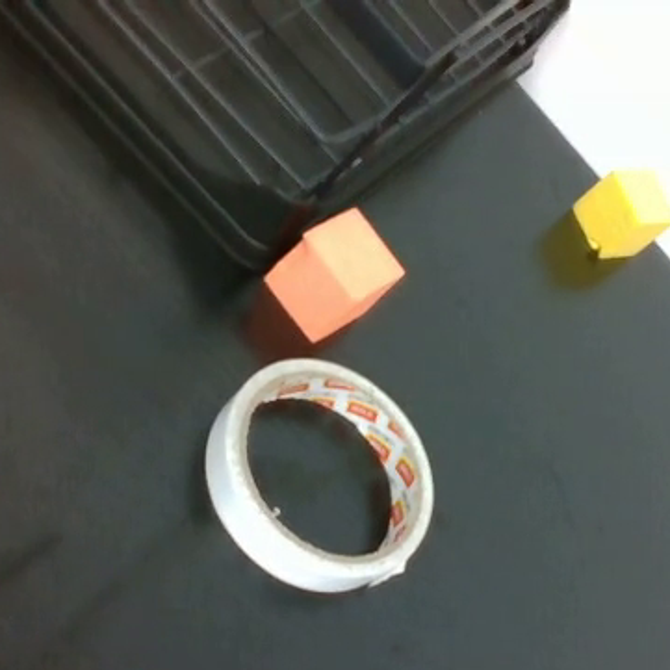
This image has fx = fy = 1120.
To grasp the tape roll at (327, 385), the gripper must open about 9.7 cm.
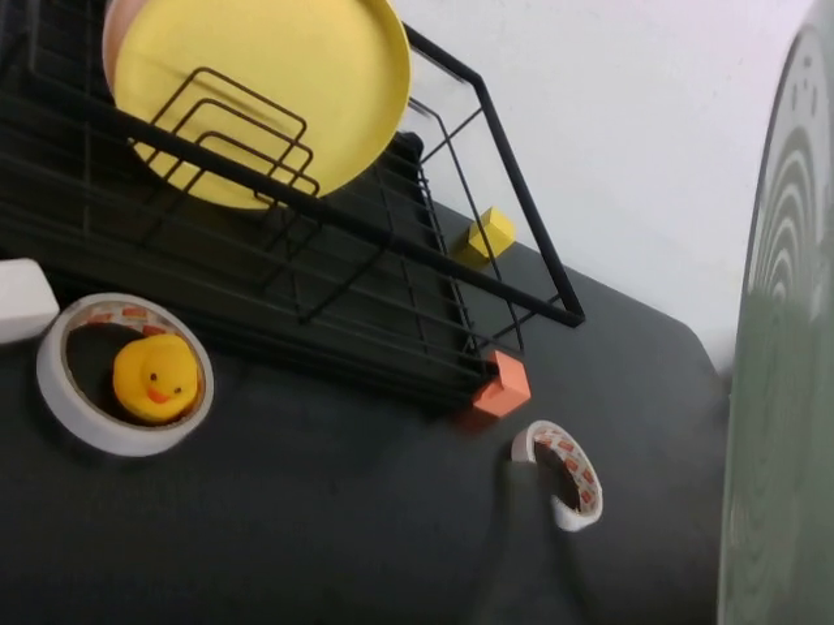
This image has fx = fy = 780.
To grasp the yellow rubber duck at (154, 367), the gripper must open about 4.5 cm.
